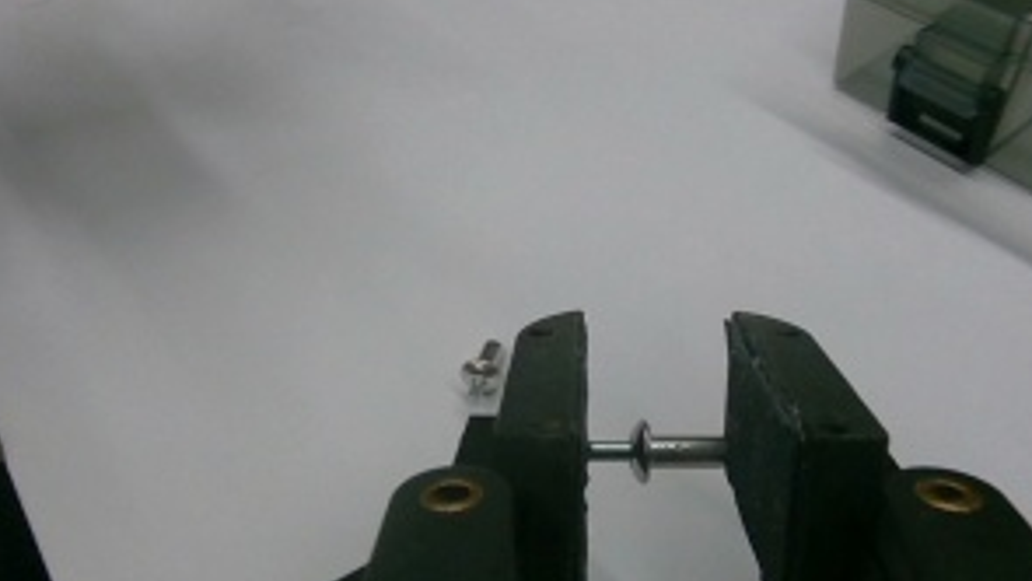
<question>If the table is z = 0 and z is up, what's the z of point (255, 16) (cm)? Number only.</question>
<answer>0.0</answer>
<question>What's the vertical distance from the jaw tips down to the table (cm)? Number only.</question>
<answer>4.7</answer>
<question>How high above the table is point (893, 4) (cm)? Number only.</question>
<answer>3.5</answer>
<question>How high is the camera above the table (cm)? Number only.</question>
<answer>14.1</answer>
